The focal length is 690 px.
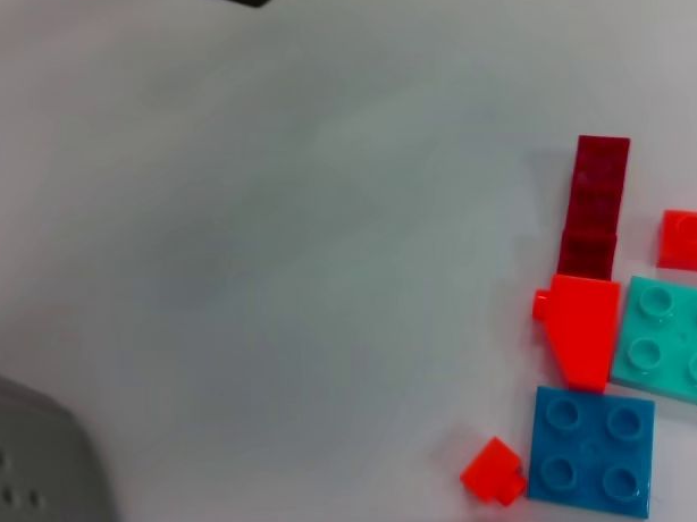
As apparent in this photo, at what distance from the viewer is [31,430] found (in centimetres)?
19.8

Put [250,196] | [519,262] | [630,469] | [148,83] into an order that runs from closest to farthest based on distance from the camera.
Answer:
[630,469] < [519,262] < [250,196] < [148,83]

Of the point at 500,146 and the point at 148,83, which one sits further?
the point at 148,83

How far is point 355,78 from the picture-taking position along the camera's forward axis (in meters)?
0.27

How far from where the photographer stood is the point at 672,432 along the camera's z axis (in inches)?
7.59

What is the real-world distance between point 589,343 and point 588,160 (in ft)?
0.20

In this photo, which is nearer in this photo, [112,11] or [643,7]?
[643,7]

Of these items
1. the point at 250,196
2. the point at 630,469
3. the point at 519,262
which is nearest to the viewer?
the point at 630,469

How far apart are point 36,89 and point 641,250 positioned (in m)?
0.26

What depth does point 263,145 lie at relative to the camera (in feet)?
0.87

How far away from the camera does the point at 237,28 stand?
0.964 ft

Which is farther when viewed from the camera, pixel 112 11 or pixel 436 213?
pixel 112 11

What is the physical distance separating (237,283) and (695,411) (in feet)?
0.49

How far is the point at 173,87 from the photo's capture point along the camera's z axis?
0.953ft

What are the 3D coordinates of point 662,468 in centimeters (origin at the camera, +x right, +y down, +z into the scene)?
(8.5, 5.6, 19.0)

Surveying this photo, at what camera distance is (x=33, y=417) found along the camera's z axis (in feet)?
0.67

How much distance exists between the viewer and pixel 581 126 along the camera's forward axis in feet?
0.77

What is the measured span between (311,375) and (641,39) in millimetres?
161

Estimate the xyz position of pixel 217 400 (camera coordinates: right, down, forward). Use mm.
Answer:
(-44, 47, 231)

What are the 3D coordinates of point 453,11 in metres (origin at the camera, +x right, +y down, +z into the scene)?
(0.040, -0.095, 0.267)

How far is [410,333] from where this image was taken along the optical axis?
0.731 feet

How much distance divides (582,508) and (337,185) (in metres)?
0.13

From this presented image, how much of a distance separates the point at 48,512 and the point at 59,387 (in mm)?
71
